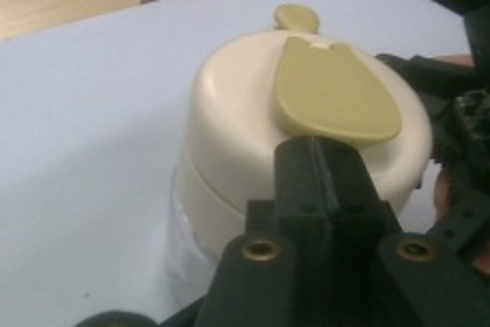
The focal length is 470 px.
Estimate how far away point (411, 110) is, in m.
0.143
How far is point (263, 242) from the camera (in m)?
0.073
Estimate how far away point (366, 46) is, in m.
0.409
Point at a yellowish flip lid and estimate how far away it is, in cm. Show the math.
Location: (334, 102)
Opposite edges: (276, 82), (395, 101)
Span in the image = sqrt((395 - 276)^2 + (101 - 82)^2) = 121 px
Actual span: about 3.0 cm
Depth = focal length * actual span / span in the image = 470 * 3.0 / 121 = 11.7 cm
